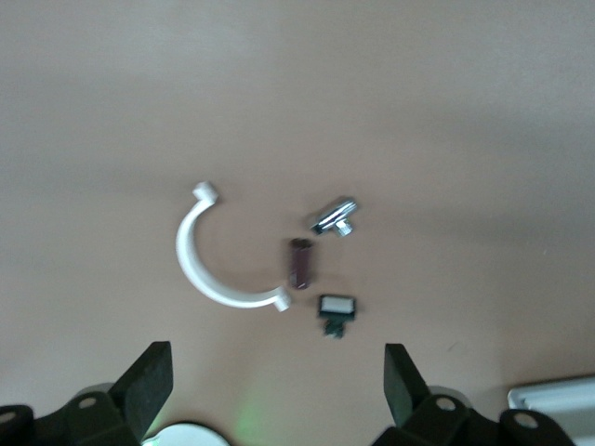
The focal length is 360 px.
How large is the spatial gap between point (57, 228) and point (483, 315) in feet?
1.971

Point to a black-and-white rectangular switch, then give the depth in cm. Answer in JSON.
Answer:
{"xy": [337, 307], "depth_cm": 47.5}

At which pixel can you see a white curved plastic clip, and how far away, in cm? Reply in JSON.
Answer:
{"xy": [192, 268], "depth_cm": 48.2}

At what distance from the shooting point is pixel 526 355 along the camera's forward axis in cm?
50.3

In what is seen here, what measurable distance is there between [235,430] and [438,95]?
2.005 feet

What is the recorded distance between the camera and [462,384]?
534 millimetres

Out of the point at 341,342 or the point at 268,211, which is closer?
the point at 268,211

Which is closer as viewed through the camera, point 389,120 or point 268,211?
point 389,120

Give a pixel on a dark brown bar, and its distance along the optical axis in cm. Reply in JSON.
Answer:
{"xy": [300, 263], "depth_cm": 45.4}

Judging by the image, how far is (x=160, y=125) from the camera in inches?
16.85

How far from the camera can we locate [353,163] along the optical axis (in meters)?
0.422

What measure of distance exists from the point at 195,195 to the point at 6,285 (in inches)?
14.00

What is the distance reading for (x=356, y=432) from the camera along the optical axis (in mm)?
595

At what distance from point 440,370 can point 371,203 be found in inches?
11.15

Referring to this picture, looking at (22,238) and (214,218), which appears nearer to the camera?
(214,218)

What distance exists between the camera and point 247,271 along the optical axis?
495 mm

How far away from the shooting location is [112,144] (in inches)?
17.46

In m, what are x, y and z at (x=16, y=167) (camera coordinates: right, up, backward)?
(-0.374, 0.078, -0.469)

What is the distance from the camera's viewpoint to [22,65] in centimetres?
41.7

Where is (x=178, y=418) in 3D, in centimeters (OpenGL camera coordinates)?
(-21.5, -33.7, -62.8)
